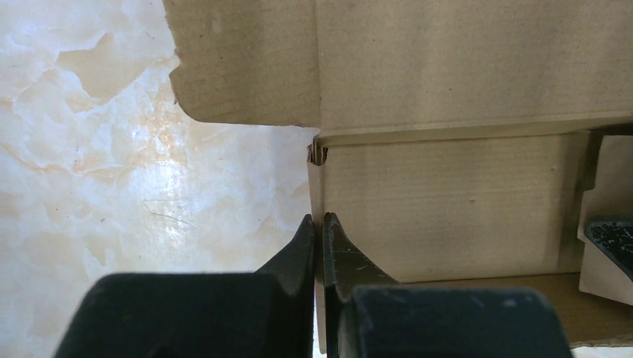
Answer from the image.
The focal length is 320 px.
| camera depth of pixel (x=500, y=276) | 0.195 m |
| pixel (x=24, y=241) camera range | 0.182 m |
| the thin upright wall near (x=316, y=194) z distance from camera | 0.140 m |
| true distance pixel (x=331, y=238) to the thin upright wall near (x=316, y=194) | 0.034 m |
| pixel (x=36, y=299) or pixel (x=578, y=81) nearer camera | pixel (x=578, y=81) |
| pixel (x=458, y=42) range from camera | 0.114 m |
